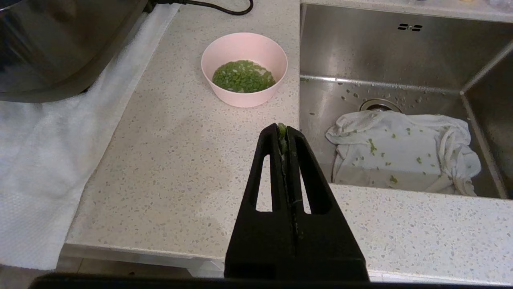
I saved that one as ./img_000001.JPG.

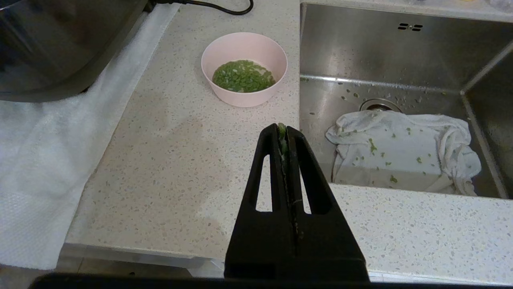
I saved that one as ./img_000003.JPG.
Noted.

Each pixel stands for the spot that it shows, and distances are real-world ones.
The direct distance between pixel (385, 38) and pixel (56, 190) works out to 63.6cm.
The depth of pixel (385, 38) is 55.3cm.
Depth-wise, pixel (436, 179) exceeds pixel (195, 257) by 25.0cm.
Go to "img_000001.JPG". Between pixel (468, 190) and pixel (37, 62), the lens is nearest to pixel (37, 62).
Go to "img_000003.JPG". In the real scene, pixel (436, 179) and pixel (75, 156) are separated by 62.4cm, point to point.
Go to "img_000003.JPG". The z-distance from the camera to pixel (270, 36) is 43.8cm.
